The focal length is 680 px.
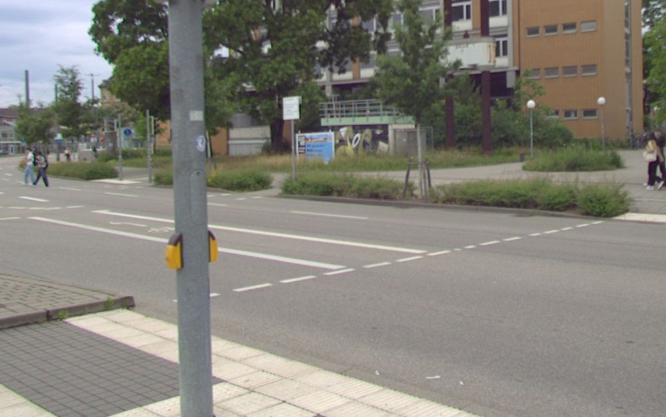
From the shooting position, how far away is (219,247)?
40.3ft

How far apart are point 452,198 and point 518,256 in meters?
8.29

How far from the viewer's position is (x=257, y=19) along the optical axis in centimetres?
4072

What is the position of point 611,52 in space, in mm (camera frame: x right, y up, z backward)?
(24120, 13060, -56346)

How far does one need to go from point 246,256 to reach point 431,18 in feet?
33.9

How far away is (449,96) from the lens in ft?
62.5

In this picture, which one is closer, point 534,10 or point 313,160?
point 313,160

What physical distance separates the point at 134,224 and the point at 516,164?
81.6 feet

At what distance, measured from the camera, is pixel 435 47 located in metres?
18.3

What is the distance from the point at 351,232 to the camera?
1394 cm

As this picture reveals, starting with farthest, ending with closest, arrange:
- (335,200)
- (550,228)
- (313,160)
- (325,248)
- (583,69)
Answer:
(583,69) > (313,160) > (335,200) > (550,228) > (325,248)

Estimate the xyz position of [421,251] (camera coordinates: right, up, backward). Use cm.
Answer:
(145, -67, -1112)

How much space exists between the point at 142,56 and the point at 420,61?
92.3 feet

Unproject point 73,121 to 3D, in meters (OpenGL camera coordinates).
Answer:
(-16.41, 5.42, -44.03)

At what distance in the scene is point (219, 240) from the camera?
13.1m

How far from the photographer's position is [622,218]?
15.1m

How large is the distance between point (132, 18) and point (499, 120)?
2440cm

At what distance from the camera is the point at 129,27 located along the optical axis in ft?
150

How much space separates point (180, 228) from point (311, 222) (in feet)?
9.79

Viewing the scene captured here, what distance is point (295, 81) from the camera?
4137cm

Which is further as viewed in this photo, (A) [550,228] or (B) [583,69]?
(B) [583,69]

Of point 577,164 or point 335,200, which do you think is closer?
point 335,200

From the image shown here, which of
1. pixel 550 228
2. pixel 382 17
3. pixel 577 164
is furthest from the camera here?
pixel 382 17
